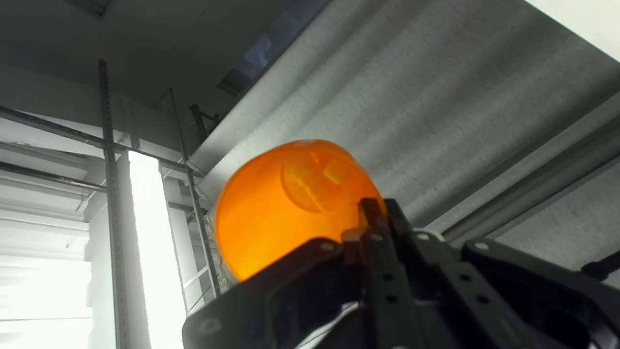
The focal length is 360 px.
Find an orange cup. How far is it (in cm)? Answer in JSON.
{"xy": [291, 195], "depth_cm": 19.5}
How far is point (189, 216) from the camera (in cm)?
231.1
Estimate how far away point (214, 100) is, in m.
3.256
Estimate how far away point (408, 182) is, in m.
1.325
